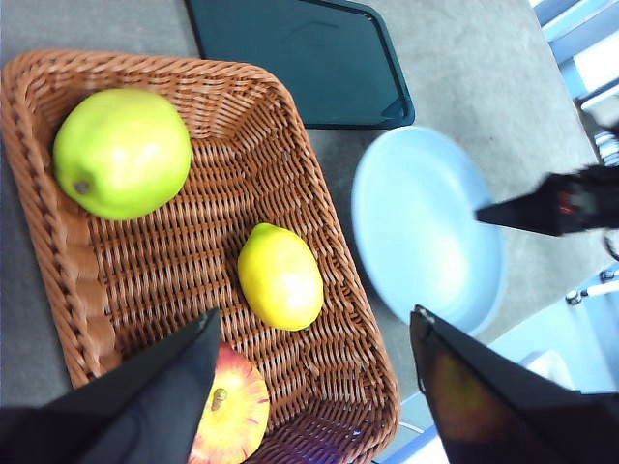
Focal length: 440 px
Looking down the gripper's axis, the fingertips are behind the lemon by 5.9in.
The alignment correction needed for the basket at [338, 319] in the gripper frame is 0.7in right and 4.2in down.
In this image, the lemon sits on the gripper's left.
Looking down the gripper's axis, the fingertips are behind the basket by 6.9in.
